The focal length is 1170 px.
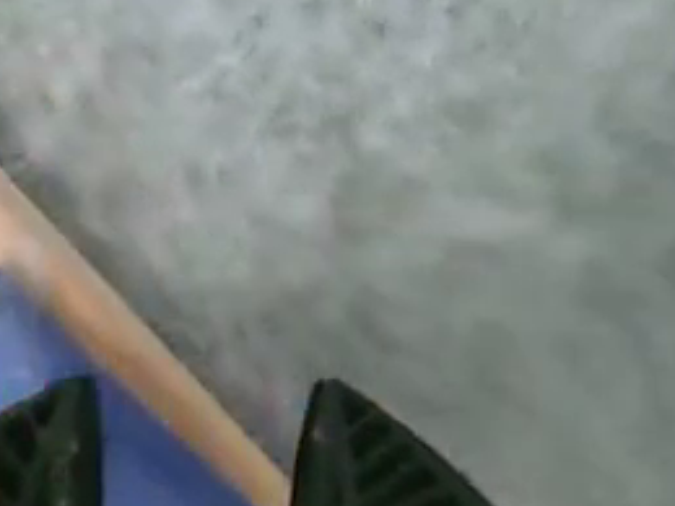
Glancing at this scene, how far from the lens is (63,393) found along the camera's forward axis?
126mm

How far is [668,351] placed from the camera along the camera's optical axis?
0.16 meters

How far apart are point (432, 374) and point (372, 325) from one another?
0.01 metres

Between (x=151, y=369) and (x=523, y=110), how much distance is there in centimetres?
5.5

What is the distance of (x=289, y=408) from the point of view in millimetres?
152

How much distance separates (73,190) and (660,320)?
0.255 feet

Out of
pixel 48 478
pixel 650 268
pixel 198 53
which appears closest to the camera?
pixel 48 478

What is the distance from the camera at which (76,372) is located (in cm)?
13.2

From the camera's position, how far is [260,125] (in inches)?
5.48

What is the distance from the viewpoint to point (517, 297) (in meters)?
0.15

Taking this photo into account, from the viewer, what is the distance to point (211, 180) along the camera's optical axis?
0.460 feet

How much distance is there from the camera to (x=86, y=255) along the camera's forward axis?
14.0 cm

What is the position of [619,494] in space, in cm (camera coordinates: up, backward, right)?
(-3.3, -16.7, 3.8)

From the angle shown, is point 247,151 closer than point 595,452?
Yes

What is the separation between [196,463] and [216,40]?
52 millimetres

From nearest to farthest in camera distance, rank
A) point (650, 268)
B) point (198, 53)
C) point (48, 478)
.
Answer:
point (48, 478) < point (198, 53) < point (650, 268)

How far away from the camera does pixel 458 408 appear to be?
0.16m

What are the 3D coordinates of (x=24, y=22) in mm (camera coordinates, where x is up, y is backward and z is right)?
(26, -129, -35)

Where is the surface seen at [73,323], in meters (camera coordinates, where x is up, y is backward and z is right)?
(-0.008, -0.134, -0.031)

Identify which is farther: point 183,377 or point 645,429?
point 645,429

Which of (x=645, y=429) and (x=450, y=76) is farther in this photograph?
(x=645, y=429)

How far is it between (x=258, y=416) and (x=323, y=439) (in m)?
0.03
